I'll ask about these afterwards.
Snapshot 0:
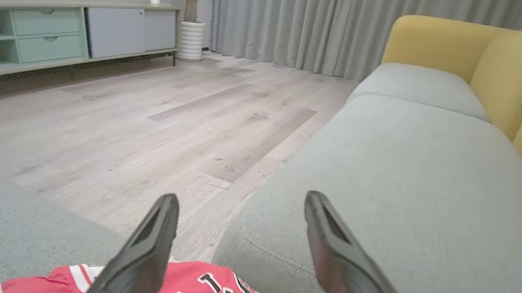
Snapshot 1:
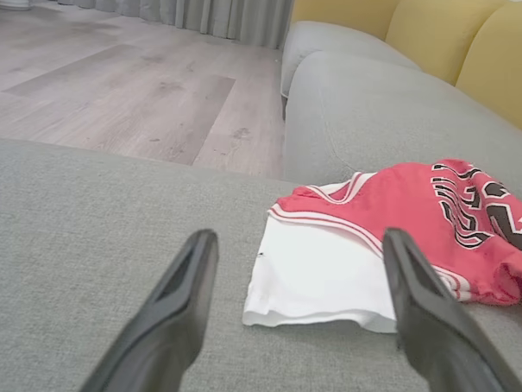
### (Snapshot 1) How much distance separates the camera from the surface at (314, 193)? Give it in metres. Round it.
Roughly 0.4 m.

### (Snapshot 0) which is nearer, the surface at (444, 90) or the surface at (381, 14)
The surface at (444, 90) is the nearer one.

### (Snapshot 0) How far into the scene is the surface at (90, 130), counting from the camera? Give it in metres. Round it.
It's 1.5 m away.

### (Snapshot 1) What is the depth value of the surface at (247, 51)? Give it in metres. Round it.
Close to 3.2 m.

